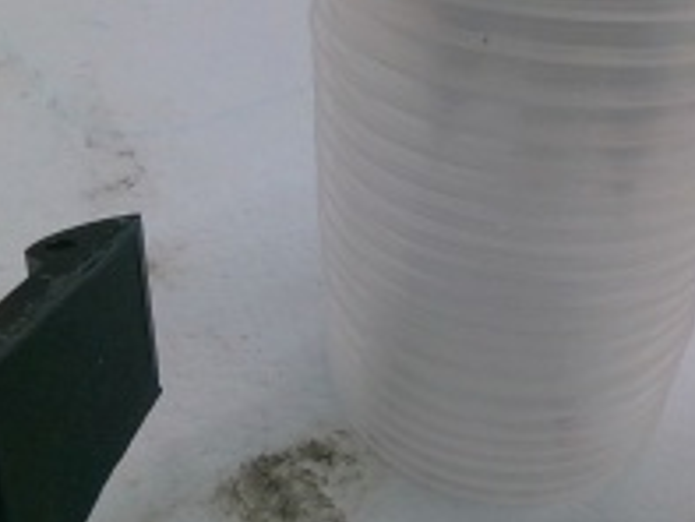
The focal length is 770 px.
How far back from the lens is the point at (287,516)?
14.2 cm
what is distance of the point at (181,492) to the camera
14.7 cm
the depth at the point at (135,495)?
14.7 cm
How far is the point at (672,340) from the point at (181,492)?
9.4 cm
